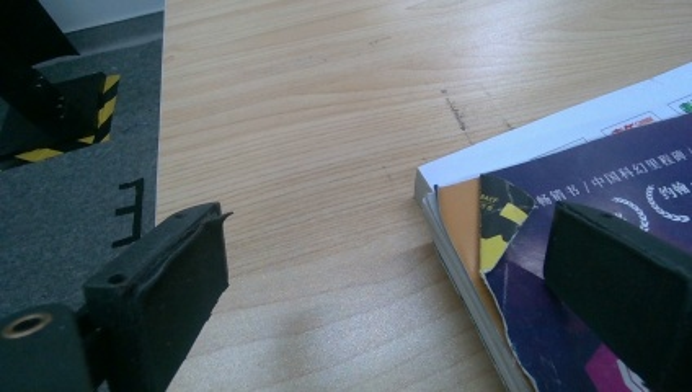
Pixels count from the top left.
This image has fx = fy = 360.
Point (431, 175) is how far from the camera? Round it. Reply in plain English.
Maybe 0.13 meters.

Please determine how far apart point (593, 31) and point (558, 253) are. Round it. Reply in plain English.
The distance is about 0.18 meters.

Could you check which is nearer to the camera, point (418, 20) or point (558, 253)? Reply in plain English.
That would be point (558, 253).

